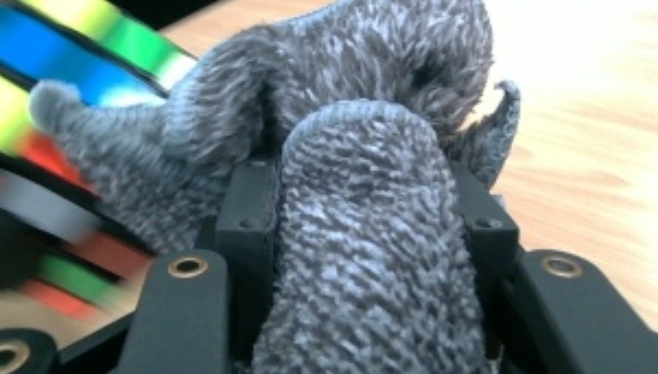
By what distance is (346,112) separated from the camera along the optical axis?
85 millimetres

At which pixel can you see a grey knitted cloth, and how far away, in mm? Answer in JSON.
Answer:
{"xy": [359, 217], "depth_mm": 75}

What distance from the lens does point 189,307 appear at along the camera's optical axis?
63mm

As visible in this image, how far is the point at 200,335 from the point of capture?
0.191 ft

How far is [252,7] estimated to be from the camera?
1.774 ft

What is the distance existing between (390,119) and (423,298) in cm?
3.2

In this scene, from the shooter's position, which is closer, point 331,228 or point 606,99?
point 331,228

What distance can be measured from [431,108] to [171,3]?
3.696 ft

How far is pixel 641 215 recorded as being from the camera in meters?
0.236

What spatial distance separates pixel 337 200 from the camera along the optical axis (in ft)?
0.257

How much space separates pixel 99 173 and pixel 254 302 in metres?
0.055

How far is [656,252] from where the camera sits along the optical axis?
0.219 m

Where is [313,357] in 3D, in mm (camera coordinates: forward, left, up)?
(66, 2, -23)

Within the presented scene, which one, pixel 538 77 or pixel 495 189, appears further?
pixel 538 77

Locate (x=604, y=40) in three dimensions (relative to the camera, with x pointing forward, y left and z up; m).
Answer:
(0.364, -0.209, 0.112)

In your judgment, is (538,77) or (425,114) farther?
(538,77)

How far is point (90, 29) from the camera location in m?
0.119

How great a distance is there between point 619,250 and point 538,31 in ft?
0.759

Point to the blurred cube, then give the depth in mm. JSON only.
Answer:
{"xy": [9, 117], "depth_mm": 100}
